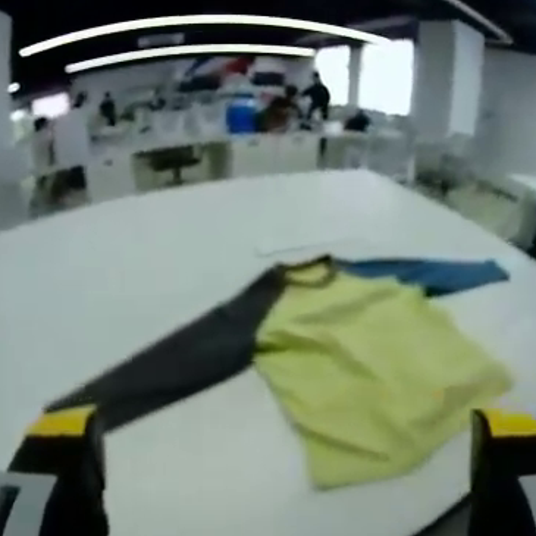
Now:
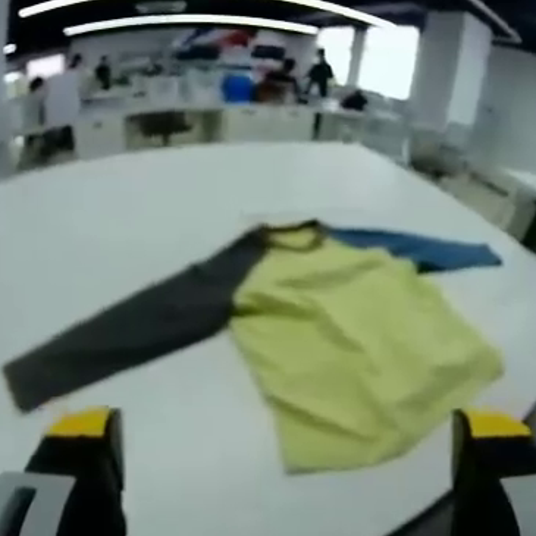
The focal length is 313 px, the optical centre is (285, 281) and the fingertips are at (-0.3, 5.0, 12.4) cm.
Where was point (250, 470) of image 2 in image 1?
[279, 489]
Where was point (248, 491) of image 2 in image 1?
[280, 507]
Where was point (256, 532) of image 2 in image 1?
out of view
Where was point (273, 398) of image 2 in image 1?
[298, 426]
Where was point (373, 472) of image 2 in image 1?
[392, 484]
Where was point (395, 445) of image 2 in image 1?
[411, 460]
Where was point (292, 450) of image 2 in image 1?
[318, 470]
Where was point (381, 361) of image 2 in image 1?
[395, 386]
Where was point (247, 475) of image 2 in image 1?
[276, 493]
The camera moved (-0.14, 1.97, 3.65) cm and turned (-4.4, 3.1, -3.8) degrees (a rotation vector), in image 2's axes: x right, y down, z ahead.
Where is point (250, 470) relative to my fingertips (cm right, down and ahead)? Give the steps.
Match in image 1: (279, 489)
Lens distortion: too large to triangulate
Estimated depth ≈ 24.7 cm
Right of the camera ≈ -3.2 cm
Down from the camera ≈ 17.3 cm
Offset = (right, down, depth) - fingertips = (-3.2, 17.3, 24.7) - (-0.3, 5.0, 12.4) = (-2.9, 12.3, 12.3) cm
Between the fingers? no
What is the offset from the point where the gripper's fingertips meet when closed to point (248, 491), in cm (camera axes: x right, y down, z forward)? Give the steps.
Match in image 1: (280, 507)
Lens distortion: too large to triangulate
Estimated depth ≈ 23.1 cm
Right of the camera ≈ -3.2 cm
Down from the camera ≈ 18.6 cm
Offset = (right, down, depth) - fingertips = (-3.2, 18.6, 23.1) - (-0.3, 5.0, 12.4) = (-2.9, 13.6, 10.7) cm
Between the fingers? no
